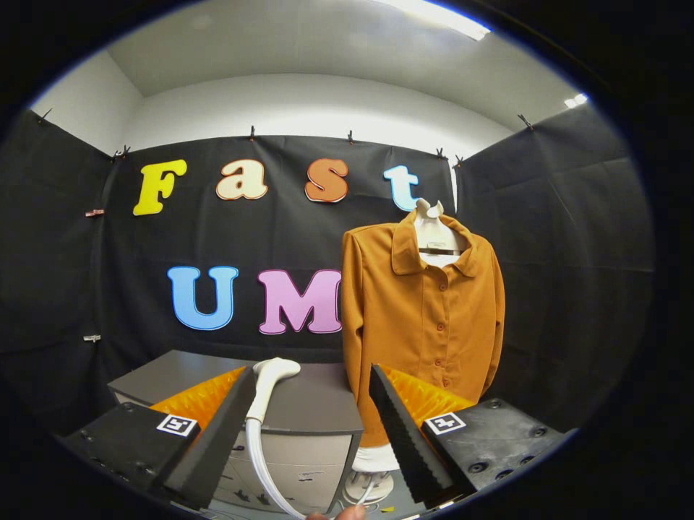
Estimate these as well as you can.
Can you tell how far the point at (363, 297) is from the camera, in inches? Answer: I'd estimate 19.3 in.
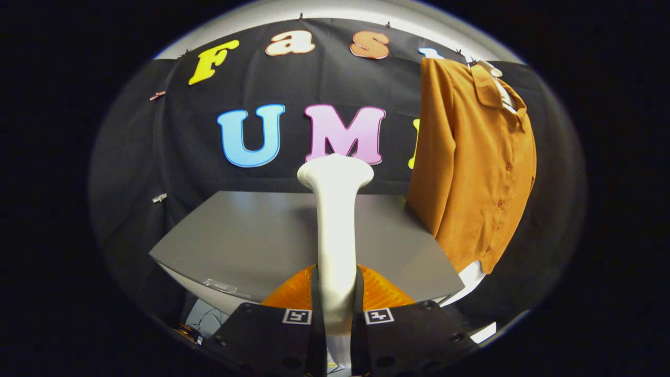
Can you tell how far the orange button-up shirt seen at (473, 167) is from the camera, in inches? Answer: I'd estimate 9.6 in.
